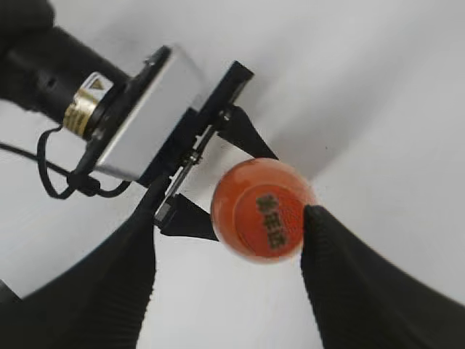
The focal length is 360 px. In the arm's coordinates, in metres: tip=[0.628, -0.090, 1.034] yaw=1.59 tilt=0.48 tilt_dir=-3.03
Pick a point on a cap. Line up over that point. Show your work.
Cap: pixel (267, 211)
Where the gripper would land: (232, 224)
Offset right in the image: about 0.014 m
Offset up in the image: about 0.006 m
Image right, in the arm's axes = (cos(yaw), sin(yaw)) = (cos(1.59), sin(1.59)) = (-0.019, 1.000)
Image up, in the arm's axes = (-sin(yaw), cos(yaw)) = (-1.000, -0.019)
Move = offset right * image right + offset up * image up = 0.014 * (-0.019, 1.000) + 0.006 * (-1.000, -0.019) = (-0.006, 0.014) m
Goal = tip + move = (0.628, -0.090) + (-0.006, 0.014) = (0.622, -0.076) m
Distance to move = sqrt((-0.006)^2 + 0.014^2) = 0.015 m
Lined up to begin with (within 0.02 m)? 0.015 < 0.02, so yes
